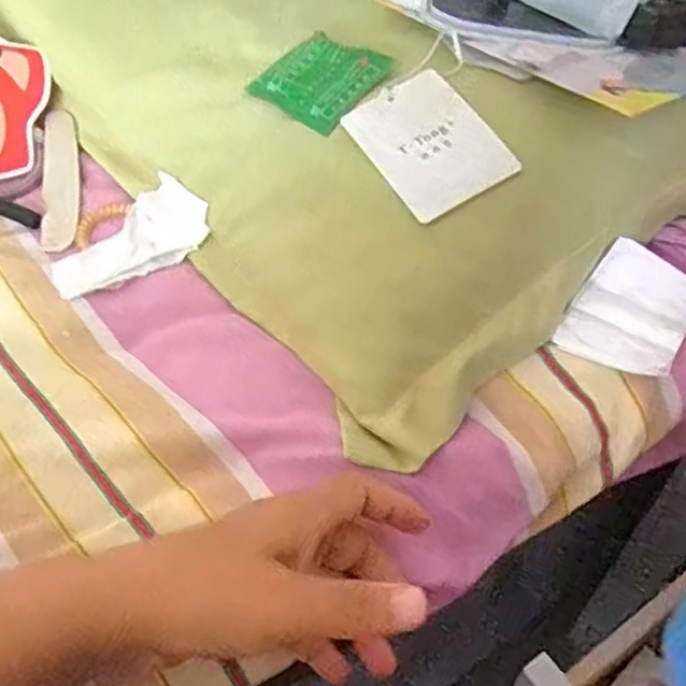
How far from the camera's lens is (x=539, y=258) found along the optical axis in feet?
1.227

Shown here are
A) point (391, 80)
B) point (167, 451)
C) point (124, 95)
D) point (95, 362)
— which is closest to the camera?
point (167, 451)

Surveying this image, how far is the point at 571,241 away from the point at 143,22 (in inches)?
14.06

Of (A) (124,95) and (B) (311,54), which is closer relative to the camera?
(B) (311,54)

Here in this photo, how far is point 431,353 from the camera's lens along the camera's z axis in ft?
1.177

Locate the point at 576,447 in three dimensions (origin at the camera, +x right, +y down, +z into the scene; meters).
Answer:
(0.130, 0.058, 0.375)

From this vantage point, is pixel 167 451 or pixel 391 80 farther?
pixel 391 80

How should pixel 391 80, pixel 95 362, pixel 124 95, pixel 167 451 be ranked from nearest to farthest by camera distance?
1. pixel 167 451
2. pixel 95 362
3. pixel 391 80
4. pixel 124 95

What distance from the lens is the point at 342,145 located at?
1.301 feet

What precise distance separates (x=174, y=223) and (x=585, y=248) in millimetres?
262

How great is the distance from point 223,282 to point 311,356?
9.4 centimetres

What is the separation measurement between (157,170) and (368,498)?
0.972ft

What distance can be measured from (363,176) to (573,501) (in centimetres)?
21.8

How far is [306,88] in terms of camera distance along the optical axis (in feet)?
1.379

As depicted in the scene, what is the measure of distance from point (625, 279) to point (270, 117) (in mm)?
241

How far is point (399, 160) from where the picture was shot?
38.1 centimetres

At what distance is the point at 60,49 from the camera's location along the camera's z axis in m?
0.526

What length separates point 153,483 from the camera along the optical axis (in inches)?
13.07

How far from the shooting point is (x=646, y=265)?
1.371ft

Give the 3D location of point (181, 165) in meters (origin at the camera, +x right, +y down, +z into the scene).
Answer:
(-0.112, -0.123, 0.466)

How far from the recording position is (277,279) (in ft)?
1.277

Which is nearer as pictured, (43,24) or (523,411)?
(523,411)

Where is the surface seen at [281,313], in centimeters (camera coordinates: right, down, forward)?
(-3.5, -1.7, 38.1)
